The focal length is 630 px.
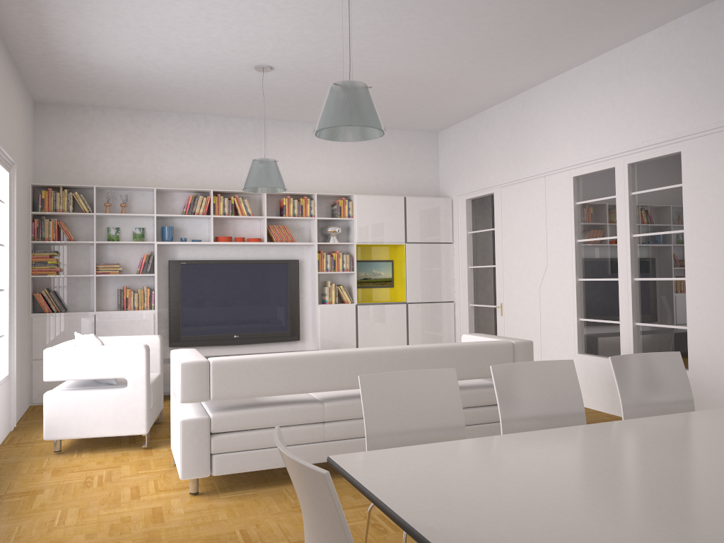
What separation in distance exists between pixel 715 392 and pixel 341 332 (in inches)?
177

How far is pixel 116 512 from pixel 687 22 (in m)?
5.61

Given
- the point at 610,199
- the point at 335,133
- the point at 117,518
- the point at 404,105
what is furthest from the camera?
the point at 404,105

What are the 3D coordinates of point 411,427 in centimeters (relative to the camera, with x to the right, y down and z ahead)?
(22, 74, 273)

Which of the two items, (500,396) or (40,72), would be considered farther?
(40,72)

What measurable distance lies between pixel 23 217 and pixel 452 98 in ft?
16.3

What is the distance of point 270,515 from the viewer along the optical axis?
3.58 metres

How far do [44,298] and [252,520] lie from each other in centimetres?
491

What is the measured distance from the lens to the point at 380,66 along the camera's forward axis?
6.38 meters

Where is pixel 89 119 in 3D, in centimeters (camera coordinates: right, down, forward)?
(-331, -169, 762)

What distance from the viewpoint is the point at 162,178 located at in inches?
311

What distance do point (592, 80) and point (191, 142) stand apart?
4839mm

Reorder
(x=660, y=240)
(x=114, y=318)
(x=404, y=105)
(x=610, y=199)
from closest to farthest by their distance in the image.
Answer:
(x=660, y=240)
(x=610, y=199)
(x=114, y=318)
(x=404, y=105)

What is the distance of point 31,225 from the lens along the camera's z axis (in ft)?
23.1

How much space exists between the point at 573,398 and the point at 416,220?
5.81m

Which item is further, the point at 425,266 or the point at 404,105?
the point at 425,266

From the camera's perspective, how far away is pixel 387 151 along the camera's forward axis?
9019mm

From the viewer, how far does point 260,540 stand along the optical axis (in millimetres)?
3242

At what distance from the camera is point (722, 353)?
16.1 ft

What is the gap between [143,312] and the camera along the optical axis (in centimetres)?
742

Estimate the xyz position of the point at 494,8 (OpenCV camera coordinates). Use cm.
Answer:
(107, -201, 505)

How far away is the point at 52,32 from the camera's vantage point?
17.6ft
